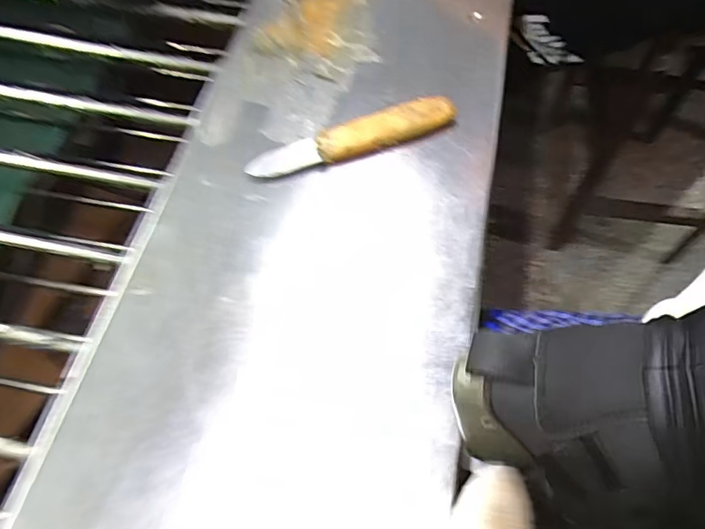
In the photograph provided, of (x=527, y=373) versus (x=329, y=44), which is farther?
(x=329, y=44)

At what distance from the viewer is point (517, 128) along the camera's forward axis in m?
1.335

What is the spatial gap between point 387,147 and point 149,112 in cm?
22.7

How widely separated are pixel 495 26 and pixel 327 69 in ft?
0.538

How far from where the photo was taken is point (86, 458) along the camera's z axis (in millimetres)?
303

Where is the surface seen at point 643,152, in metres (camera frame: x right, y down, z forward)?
(0.776, -0.300, 1.328)

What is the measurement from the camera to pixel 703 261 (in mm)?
1110

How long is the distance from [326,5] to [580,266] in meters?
0.884

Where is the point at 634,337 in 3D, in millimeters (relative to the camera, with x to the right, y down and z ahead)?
(124, 32, 219)

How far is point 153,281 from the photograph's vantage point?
353 mm

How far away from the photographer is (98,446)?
30.5 cm

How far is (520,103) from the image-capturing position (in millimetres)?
1327

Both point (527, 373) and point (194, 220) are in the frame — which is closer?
point (527, 373)

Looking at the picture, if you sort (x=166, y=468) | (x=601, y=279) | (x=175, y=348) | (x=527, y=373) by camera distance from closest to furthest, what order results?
1. (x=527, y=373)
2. (x=166, y=468)
3. (x=175, y=348)
4. (x=601, y=279)

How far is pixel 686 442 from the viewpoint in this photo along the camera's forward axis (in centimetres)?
19.9

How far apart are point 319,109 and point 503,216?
86.8 centimetres

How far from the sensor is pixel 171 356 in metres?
0.328

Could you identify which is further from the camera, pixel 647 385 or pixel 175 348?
pixel 175 348

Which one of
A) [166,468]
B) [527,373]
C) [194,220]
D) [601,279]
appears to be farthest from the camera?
[601,279]

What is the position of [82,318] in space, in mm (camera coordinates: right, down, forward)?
(-386, 76, 764)

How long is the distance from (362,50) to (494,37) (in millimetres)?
121

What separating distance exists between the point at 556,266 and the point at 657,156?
0.517 meters

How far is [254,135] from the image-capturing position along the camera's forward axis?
0.408m
